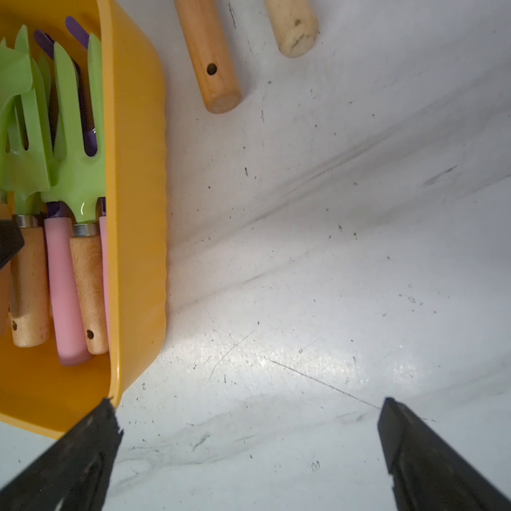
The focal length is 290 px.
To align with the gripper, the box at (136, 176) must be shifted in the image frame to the right.
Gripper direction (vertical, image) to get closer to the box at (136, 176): up.
